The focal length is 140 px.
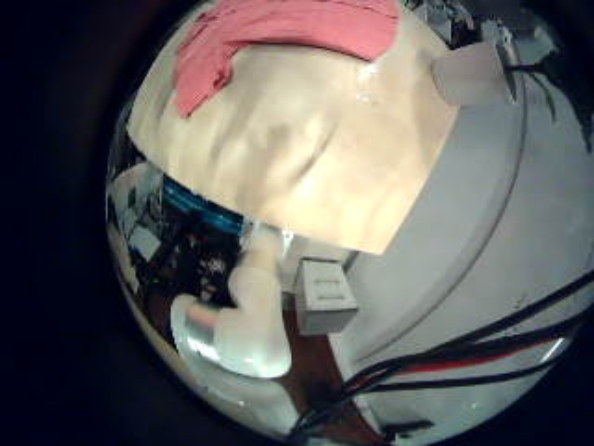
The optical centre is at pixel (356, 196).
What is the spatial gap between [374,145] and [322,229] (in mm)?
238

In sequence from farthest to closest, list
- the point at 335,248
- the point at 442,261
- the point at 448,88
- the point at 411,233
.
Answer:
the point at 335,248
the point at 411,233
the point at 442,261
the point at 448,88

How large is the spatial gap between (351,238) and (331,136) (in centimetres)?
26.7

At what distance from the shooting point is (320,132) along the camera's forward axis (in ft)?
0.855

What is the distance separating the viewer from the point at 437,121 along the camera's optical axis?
0.345 meters

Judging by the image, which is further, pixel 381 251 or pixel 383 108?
pixel 381 251

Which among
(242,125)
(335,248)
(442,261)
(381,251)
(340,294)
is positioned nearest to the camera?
(242,125)

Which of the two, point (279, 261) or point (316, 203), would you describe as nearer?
point (279, 261)

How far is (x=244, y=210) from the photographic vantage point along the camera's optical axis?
254mm

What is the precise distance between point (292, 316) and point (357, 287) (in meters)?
0.917

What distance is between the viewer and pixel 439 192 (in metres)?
0.783

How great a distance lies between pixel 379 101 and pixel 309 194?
10.37 inches

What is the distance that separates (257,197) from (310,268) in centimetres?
104.8

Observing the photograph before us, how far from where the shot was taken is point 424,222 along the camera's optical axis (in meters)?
0.807

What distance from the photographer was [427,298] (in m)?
0.604

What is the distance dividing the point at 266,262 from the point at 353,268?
44.02 inches

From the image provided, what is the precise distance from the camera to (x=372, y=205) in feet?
1.190

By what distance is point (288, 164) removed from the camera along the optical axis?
0.260 m

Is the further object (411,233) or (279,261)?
(411,233)

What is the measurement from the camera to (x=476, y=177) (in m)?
0.609

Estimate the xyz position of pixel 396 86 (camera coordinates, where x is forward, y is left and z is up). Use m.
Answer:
(0.273, -0.096, 0.265)

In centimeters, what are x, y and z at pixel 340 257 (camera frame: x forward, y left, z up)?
(130.0, 15.5, -60.1)

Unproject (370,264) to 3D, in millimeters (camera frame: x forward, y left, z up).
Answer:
(1036, -111, -544)
